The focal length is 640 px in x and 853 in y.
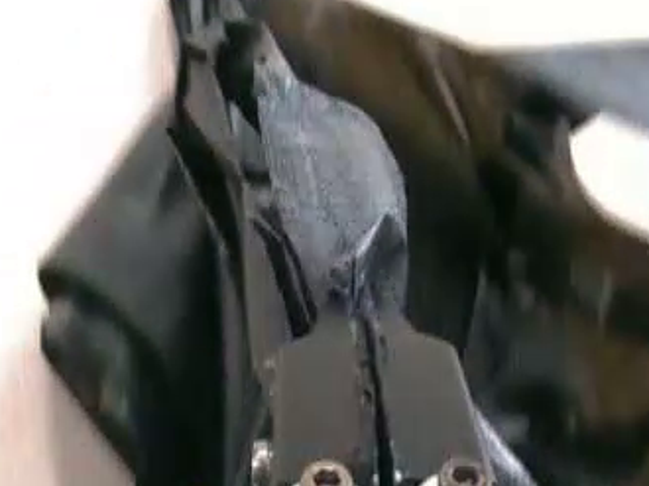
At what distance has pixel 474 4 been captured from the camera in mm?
478

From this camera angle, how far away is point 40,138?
276 mm

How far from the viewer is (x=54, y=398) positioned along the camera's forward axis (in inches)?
10.48

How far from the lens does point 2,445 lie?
0.25 m

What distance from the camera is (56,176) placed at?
0.917ft

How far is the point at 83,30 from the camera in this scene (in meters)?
0.29

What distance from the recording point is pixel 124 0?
31.1cm

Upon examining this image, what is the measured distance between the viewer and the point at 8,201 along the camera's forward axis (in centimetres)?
26.5

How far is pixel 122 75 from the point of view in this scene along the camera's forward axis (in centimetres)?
30.6
